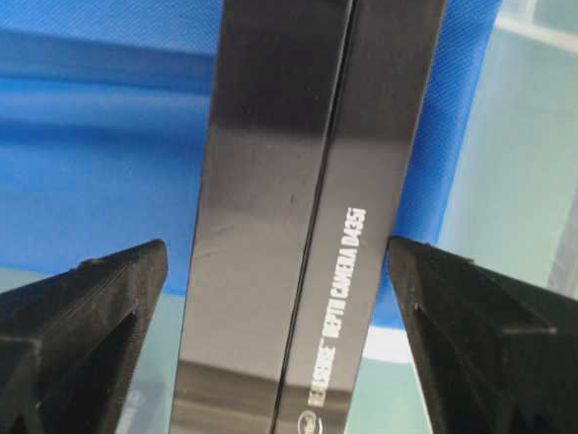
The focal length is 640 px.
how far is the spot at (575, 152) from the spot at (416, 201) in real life roughly 8.1 centimeters
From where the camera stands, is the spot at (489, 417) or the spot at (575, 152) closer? the spot at (489, 417)
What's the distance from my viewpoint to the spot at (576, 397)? roughly 8.0 centimeters
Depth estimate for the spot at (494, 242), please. roughly 29.9 centimeters
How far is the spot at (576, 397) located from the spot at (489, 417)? roughly 3.4 centimeters
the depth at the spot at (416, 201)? roughly 25.9 centimeters
